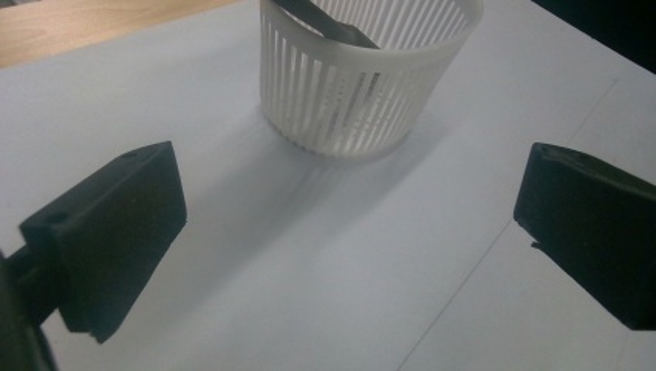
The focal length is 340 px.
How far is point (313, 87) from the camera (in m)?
0.18
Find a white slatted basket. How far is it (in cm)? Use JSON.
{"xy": [345, 93], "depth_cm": 17.7}
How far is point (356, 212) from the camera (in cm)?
21.6
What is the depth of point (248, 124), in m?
0.24
